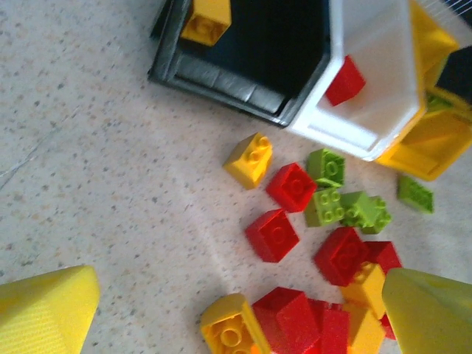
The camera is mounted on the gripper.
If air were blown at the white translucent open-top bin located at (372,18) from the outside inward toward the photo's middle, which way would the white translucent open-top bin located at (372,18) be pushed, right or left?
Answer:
Left.
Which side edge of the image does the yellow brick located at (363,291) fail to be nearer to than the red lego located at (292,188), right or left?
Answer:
Left.
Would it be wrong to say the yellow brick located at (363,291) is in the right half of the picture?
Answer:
No.
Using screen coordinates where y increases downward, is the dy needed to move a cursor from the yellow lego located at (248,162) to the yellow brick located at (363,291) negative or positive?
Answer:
Positive.
